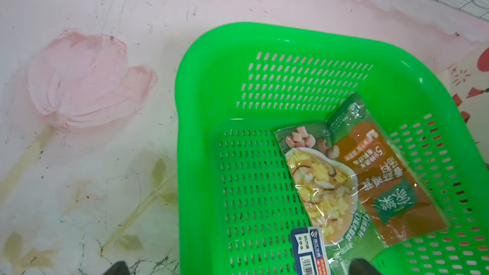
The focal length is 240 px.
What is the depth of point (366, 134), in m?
0.259
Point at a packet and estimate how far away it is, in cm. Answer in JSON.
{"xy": [367, 203], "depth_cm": 25.5}
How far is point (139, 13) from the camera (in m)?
0.286
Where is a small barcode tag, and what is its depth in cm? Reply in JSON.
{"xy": [305, 260], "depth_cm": 23.2}
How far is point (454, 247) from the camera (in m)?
0.220
